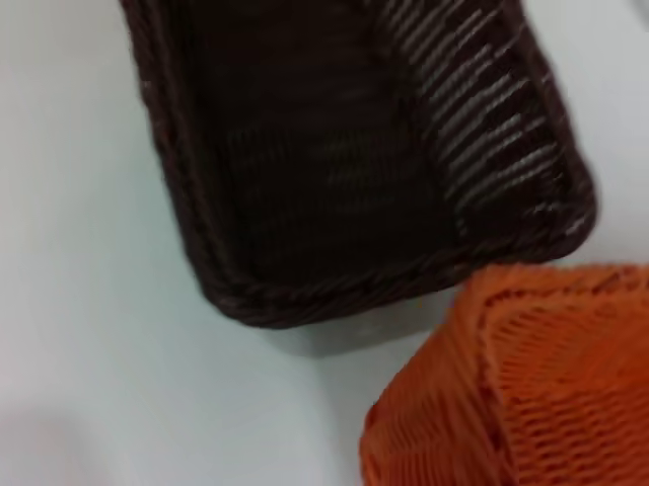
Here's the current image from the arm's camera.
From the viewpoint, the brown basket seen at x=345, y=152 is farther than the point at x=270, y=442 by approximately 5.7 cm.
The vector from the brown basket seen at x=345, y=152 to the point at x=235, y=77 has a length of 8.1 cm.
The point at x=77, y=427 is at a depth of 30.2 cm.
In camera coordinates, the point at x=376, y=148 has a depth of 37.7 cm.
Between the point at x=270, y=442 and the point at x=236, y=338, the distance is 5.7 cm.
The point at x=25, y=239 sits 33.1 cm from the camera.
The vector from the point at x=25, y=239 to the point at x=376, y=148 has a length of 20.4 cm.
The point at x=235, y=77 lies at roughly 37.6 cm from the camera.
